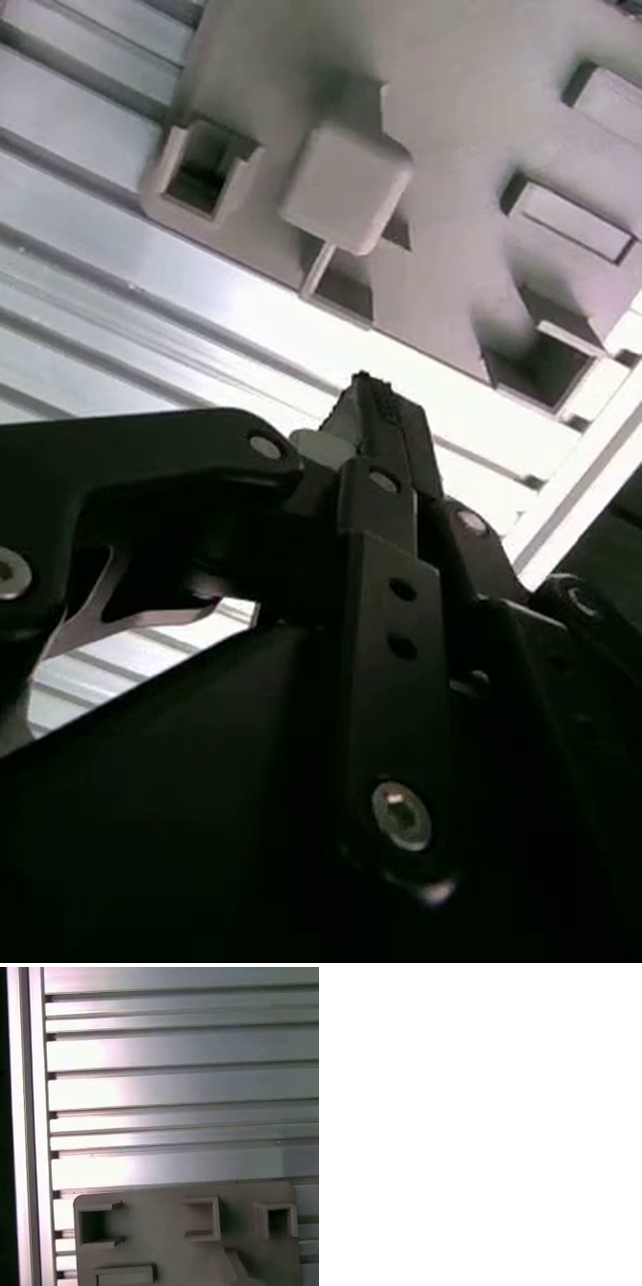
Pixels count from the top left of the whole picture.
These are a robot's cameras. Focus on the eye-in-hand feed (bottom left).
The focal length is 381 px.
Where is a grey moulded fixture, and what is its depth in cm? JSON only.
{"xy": [182, 1248], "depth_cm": 37.1}
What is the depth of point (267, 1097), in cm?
38.4
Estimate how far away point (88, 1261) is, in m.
0.369
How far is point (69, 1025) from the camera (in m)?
0.383
